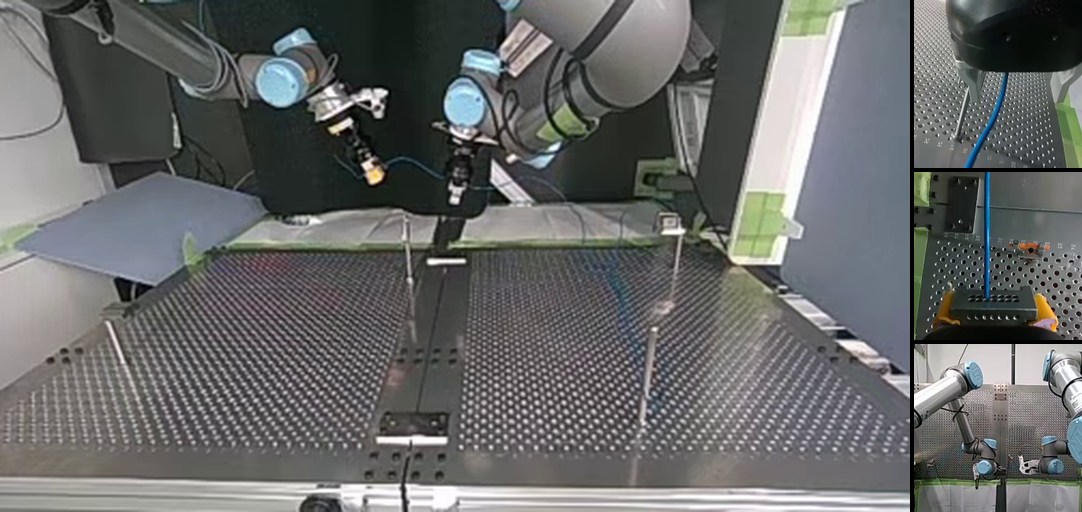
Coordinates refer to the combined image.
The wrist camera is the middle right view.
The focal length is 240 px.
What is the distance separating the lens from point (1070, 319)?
15.09 inches

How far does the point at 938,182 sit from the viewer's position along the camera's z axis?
437 mm

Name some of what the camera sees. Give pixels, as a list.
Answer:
- rigid connector (994, 301)
- blue cable (987, 224)

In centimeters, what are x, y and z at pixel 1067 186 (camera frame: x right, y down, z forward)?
(11.3, -11.3, 39.8)

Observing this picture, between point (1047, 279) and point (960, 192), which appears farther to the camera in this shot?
point (960, 192)

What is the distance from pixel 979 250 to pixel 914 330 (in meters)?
0.188

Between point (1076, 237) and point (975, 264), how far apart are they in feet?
0.573

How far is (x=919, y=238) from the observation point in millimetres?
436

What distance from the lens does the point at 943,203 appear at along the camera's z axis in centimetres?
43.4

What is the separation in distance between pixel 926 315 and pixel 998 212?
22.3 centimetres

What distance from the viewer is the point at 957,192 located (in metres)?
0.426

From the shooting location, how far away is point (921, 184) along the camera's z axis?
1.437ft

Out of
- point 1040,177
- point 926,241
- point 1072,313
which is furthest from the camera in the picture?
point 926,241

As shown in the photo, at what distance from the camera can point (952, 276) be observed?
41.9 centimetres

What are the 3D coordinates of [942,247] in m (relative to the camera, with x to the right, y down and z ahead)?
(-0.100, -0.016, 0.427)

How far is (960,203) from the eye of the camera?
1.390 feet

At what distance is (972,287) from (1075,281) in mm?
173

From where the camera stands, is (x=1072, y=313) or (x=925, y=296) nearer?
(x=1072, y=313)
